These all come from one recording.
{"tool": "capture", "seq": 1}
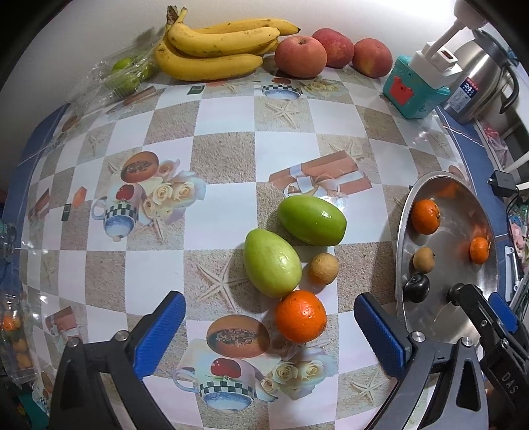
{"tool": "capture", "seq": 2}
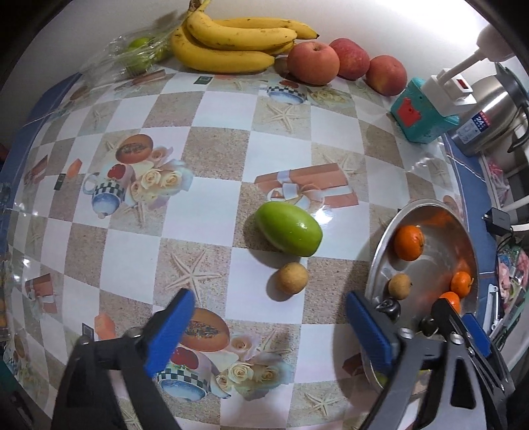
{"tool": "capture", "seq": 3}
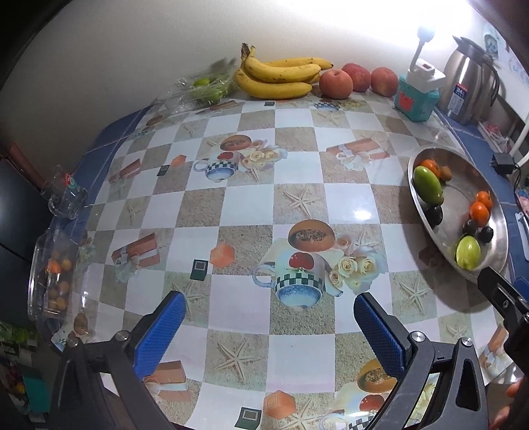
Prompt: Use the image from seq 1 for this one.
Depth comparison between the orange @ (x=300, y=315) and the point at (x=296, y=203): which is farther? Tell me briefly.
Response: The point at (x=296, y=203), I'd say.

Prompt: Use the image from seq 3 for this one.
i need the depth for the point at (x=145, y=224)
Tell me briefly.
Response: Looks like 26.7 centimetres.

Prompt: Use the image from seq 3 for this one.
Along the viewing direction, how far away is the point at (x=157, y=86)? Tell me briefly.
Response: 42.5 centimetres.

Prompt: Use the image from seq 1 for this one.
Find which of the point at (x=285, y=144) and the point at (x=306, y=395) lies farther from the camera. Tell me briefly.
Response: The point at (x=285, y=144) is further away.

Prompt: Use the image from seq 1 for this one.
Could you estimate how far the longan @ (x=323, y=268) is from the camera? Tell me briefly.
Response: 14.7 centimetres or so.

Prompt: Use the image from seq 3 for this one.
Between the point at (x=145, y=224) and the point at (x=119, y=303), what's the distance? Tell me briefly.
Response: Just about 12.4 centimetres.

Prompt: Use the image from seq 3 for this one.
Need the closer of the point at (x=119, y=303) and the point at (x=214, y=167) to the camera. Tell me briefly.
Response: The point at (x=119, y=303), by the look of it.

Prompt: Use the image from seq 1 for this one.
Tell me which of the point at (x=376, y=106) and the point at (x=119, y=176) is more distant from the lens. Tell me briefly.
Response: The point at (x=376, y=106) is further away.

